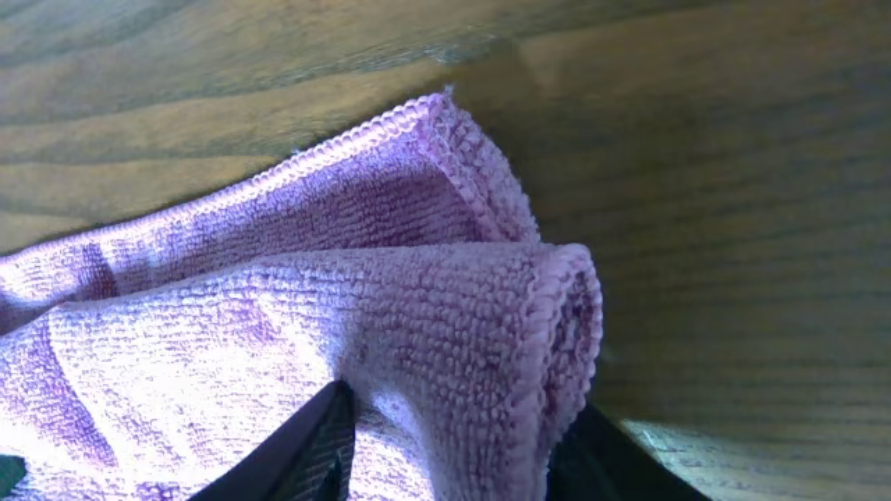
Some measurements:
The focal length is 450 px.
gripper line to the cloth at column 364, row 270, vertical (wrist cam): 0.033 m up
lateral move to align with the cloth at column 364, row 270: 0.014 m left
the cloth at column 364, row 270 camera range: 0.083 m
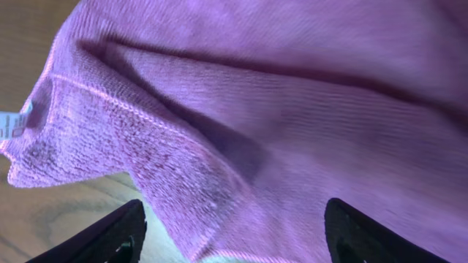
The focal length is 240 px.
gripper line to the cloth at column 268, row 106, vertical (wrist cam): 0.028 m up
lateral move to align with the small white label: 0.150 m left
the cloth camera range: 0.134 m
